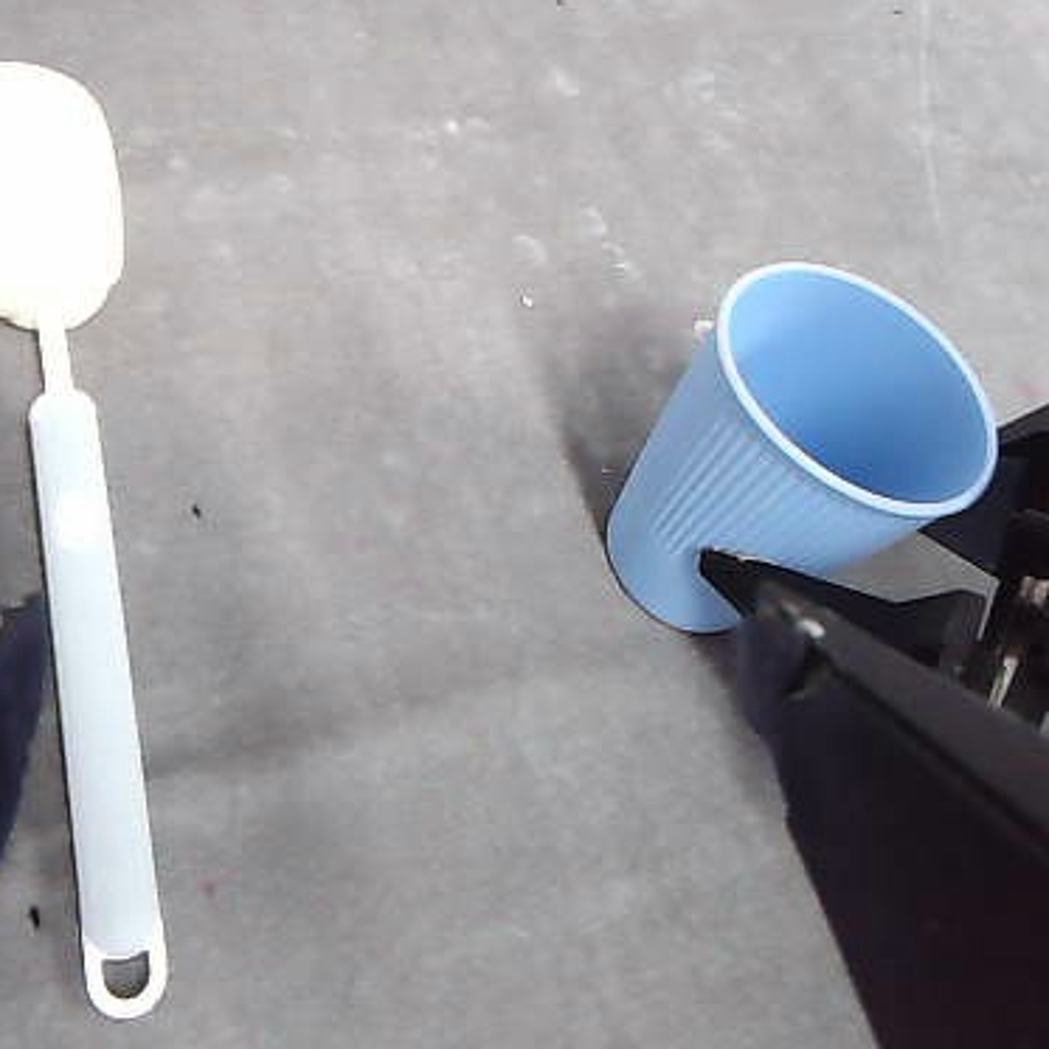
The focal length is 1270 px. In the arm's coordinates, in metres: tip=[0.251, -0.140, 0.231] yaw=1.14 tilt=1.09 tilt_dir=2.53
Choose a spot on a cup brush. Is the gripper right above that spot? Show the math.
Cup brush: pixel (77, 544)
Where the gripper would land: below the image
Offset right in the image ≈ -0.026 m
Offset up in the image ≈ 0.124 m
Image right, in the arm's axes = (cos(yaw), sin(yaw)) = (cos(1.14), sin(1.14)) = (0.418, 0.909)
Image up, in the arm's axes = (-sin(yaw), cos(yaw)) = (-0.909, 0.418)
Move = offset right * image right + offset up * image up = -0.026 * (0.418, 0.909) + 0.124 * (-0.909, 0.418) = (-0.124, 0.028) m
New position = tip + move = (0.251, -0.140) + (-0.124, 0.028) = (0.127, -0.112) m
Length of the move = sqrt((-0.124)^2 + 0.028^2) = 0.127 m
Lined up (within 0.02 m)? 0.127 >= 0.02, so no
